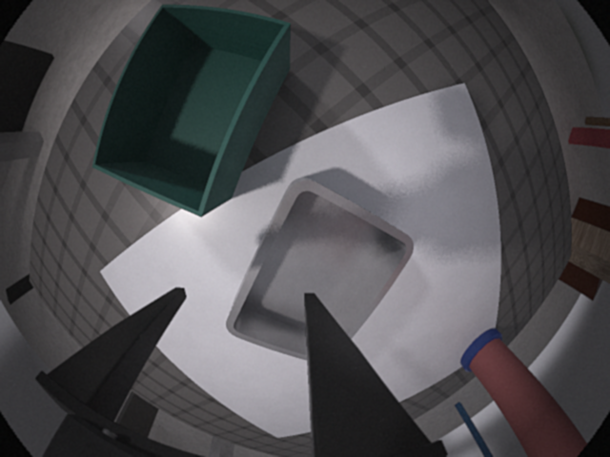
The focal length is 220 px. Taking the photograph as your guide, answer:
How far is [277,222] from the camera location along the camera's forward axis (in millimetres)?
139

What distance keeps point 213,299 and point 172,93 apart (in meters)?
0.193

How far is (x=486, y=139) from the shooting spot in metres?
0.169

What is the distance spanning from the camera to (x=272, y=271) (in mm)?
187

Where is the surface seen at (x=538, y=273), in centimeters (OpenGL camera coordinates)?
(43.0, -8.4, -23.8)

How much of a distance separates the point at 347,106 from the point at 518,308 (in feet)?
1.492

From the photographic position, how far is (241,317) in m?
0.181

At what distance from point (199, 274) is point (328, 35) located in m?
0.244

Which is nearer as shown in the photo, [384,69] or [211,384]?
[384,69]

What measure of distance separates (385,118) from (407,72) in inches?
2.19

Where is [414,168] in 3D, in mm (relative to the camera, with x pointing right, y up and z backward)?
(96, 52, -173)

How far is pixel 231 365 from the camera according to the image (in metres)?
0.223

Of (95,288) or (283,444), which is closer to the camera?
(95,288)

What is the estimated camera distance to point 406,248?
15.1cm

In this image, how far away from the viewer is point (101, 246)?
17.3 centimetres

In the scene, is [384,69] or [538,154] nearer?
[384,69]

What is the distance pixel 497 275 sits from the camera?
219 mm
